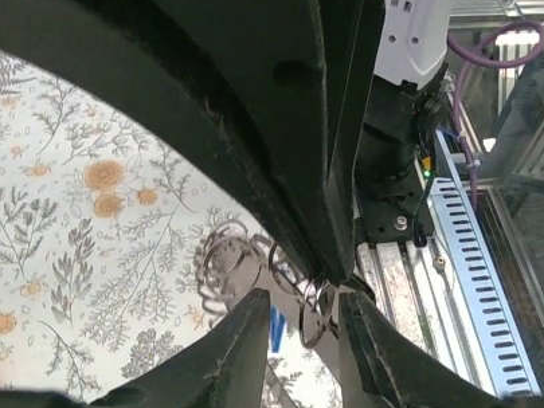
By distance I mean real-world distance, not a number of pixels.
The direct distance between the spot at pixel 152,372 and the spot at pixel 214,81 works out to 0.051 m.
The spot at pixel 319,273 has a depth from the camera of 0.143 m.
The actual distance between the spot at pixel 319,273 and the spot at pixel 527,271 is close to 0.423 m.
Looking at the spot at pixel 359,11 and the spot at pixel 214,81, what sits nearer the lens is the spot at pixel 214,81.
The camera sees the spot at pixel 152,372 at a depth of 0.086 m.
The distance from the spot at pixel 254,23 to the spot at pixel 288,109 is 0.023 m.
